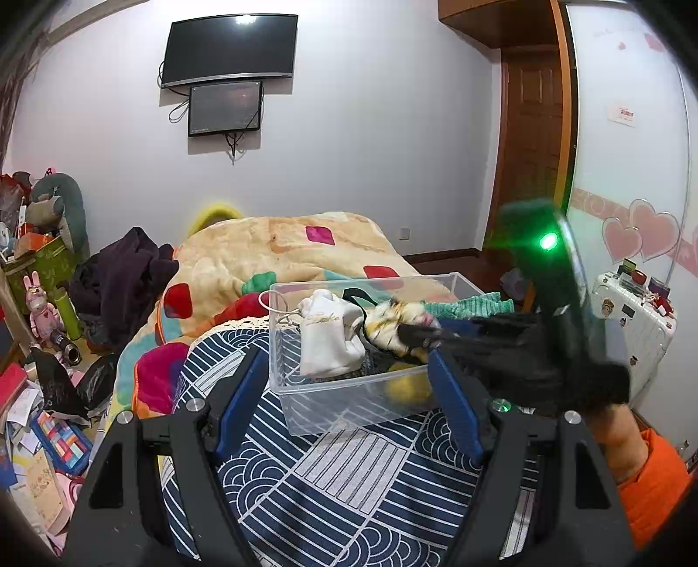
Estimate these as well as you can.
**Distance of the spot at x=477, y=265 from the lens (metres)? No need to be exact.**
2.17 metres

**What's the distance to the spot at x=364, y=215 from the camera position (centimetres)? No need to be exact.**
176 centimetres

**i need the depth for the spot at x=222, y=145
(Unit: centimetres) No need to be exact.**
120 centimetres

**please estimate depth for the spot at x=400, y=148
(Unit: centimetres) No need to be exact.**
162 centimetres

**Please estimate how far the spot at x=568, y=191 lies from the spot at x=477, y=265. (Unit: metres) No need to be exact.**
1.29 metres

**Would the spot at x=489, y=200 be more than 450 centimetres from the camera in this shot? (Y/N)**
N

